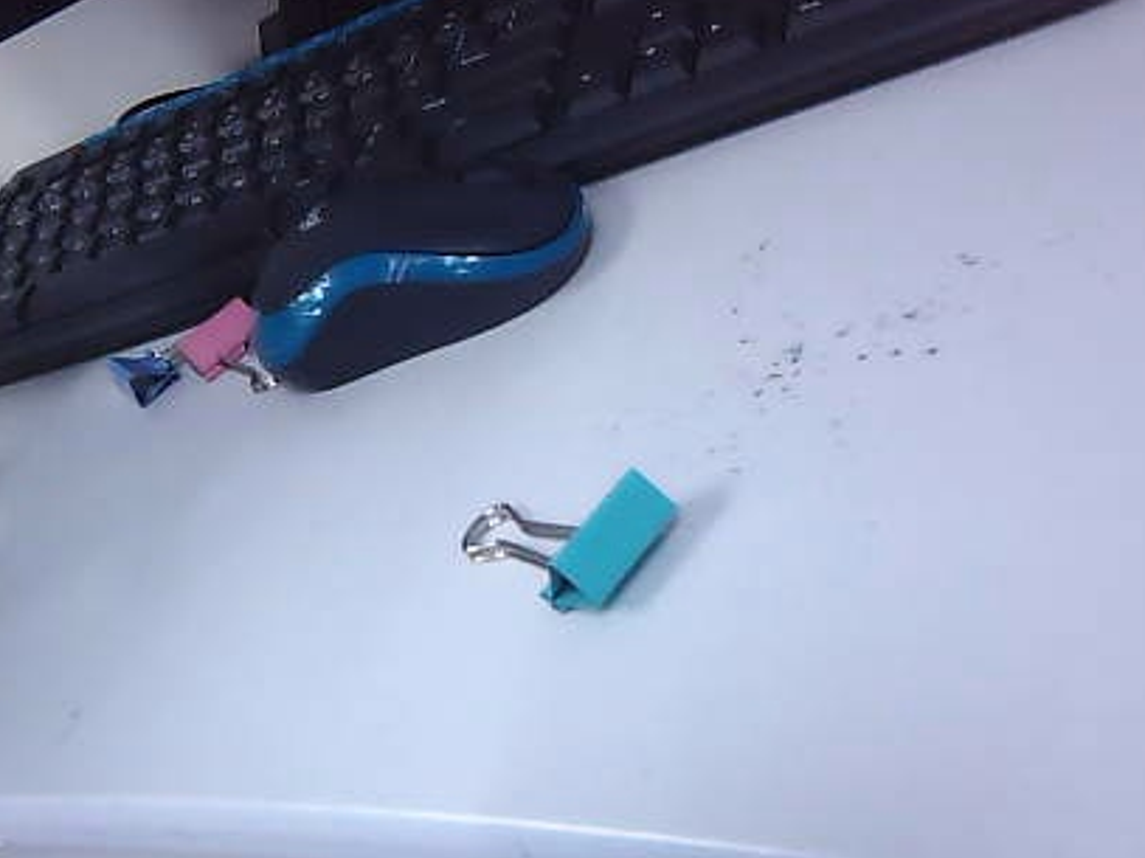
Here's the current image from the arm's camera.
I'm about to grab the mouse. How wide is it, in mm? Approx. 48 mm.
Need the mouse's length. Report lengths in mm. Approx. 91 mm.
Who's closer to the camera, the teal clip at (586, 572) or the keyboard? The teal clip.
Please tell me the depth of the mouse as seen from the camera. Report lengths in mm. Approx. 325 mm.
